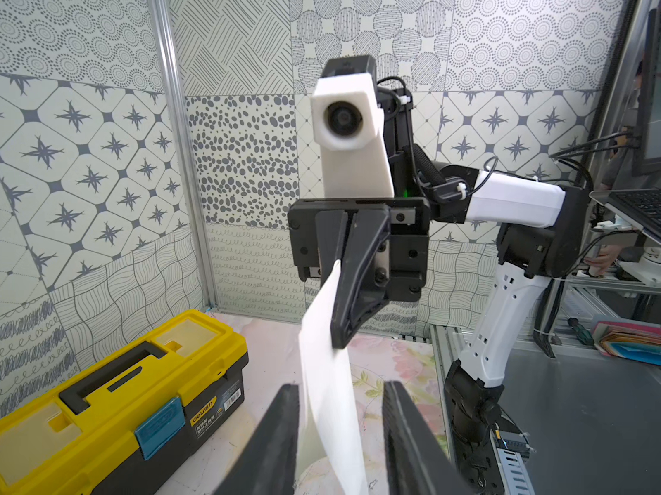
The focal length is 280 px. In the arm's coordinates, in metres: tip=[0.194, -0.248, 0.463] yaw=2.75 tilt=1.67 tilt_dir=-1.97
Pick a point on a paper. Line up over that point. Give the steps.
Paper: pixel (326, 386)
Where the gripper would land: (346, 473)
Offset right in the image ≈ -0.007 m
Offset up in the image ≈ 0.018 m
Image right, in the arm's axes = (cos(yaw), sin(yaw)) = (cos(2.75), sin(2.75)) = (-0.924, 0.382)
Image up, in the arm's axes = (-sin(yaw), cos(yaw)) = (-0.382, -0.924)
Move = offset right × image right + offset up × image up = -0.007 × (-0.924, 0.382) + 0.018 × (-0.382, -0.924) = (0.000, -0.019) m
New position = tip + move = (0.194, -0.248) + (0.000, -0.019) = (0.194, -0.267) m
Distance to move = √(0.000² + (-0.019)²) = 0.019 m
Lined up already (within 0.02 m)? 0.019 < 0.02, so yes
